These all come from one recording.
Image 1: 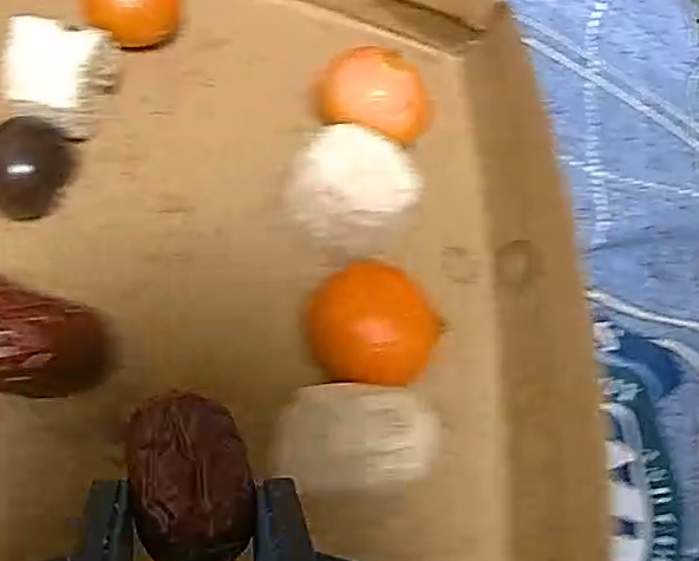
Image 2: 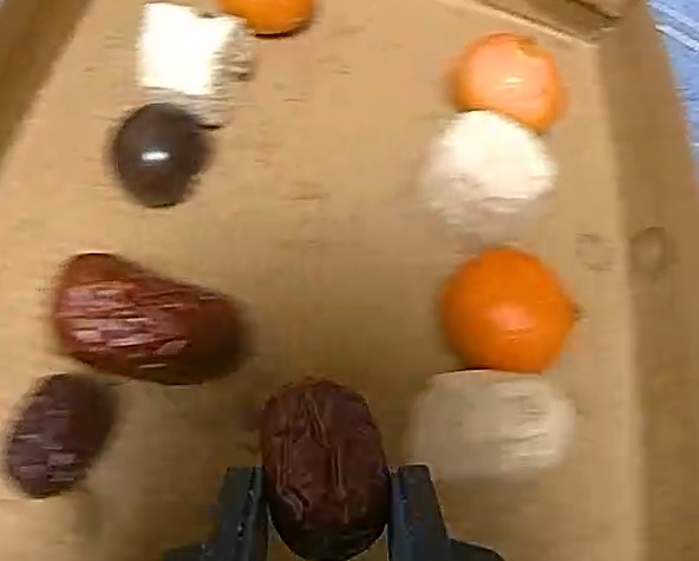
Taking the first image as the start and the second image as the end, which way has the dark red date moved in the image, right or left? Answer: right
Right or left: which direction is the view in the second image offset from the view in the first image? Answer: left
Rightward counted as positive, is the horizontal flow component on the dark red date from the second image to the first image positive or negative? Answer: negative
